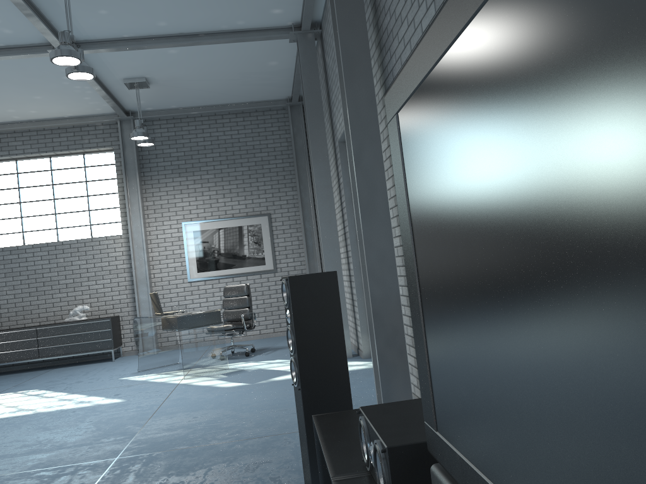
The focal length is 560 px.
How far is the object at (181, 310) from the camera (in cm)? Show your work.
Opposite edges: (170, 312), (192, 309)
Physical size ~ 26.4 cm
Size in pixels = sqrt((192 - 170)**2 + (312 - 309)**2) = 22 px
Distance from the camera = focal length * physical size / size in pixels = 560 * 26.4 / 22 = 672.0 cm
